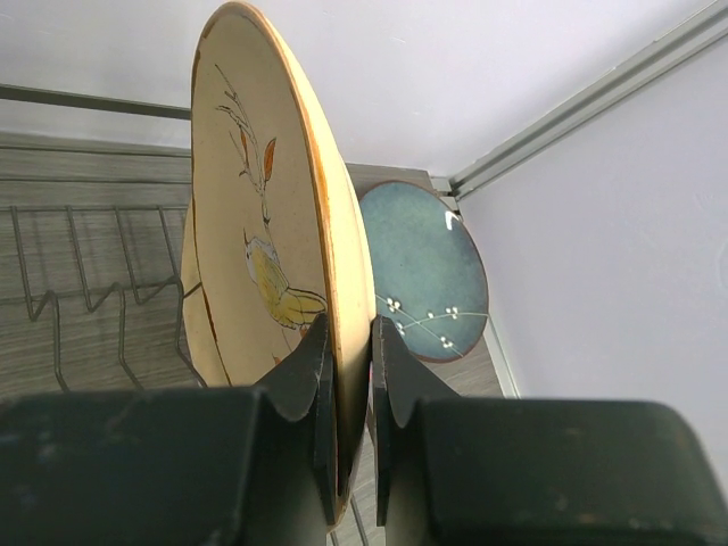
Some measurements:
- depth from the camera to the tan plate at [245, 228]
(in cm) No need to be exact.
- Roughly 21 cm.
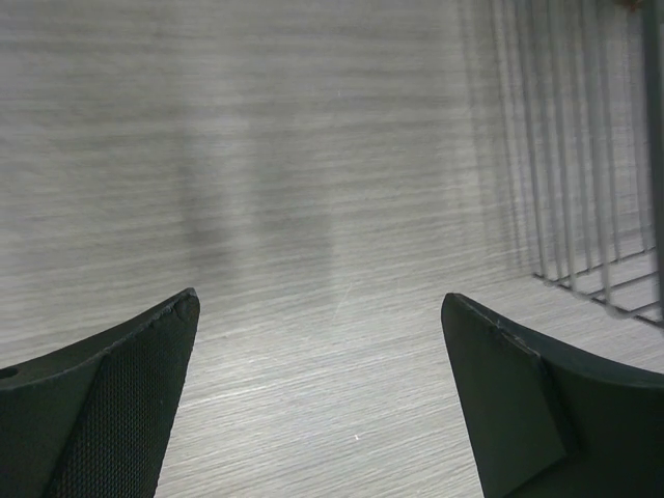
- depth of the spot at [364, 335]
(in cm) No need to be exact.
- Roughly 26 cm.
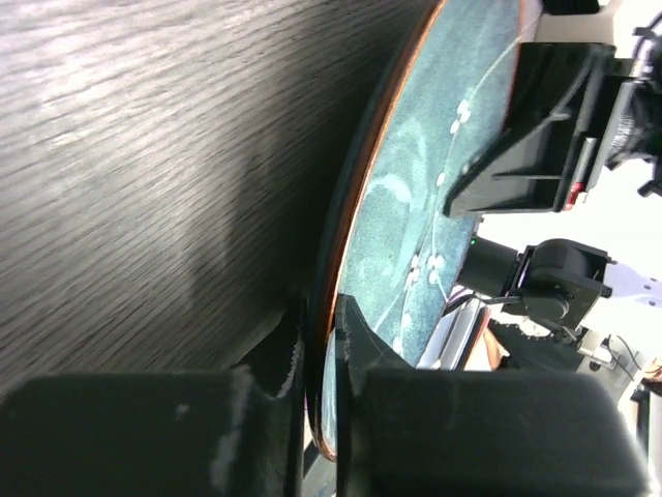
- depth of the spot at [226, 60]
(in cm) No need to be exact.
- Roughly 8 cm.
